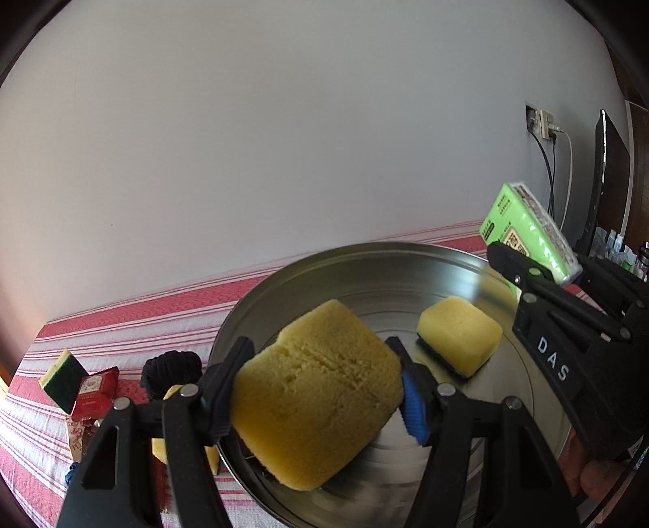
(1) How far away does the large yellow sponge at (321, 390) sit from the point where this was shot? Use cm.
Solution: About 8.5 centimetres.
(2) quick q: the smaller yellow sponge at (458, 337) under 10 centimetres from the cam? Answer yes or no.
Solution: No.
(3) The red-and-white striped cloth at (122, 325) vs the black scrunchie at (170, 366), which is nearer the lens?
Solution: The black scrunchie.
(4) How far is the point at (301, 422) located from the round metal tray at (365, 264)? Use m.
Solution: About 0.215 metres.
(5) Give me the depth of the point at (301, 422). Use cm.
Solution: About 7.9 centimetres.
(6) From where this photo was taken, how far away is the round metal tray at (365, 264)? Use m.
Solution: About 0.275 metres.
